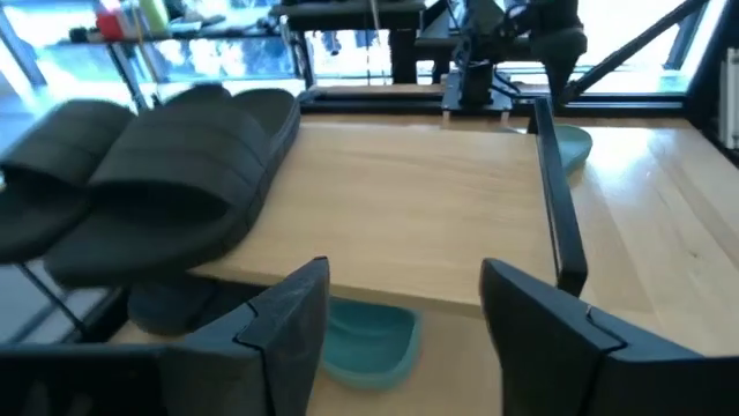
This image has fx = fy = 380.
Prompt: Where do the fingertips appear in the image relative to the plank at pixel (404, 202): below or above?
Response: below

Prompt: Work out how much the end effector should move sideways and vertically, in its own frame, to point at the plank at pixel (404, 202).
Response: right by 1.2 cm / down by 2.9 cm

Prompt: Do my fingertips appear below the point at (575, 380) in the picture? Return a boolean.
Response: false

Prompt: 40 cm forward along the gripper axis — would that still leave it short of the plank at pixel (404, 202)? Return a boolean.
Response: false

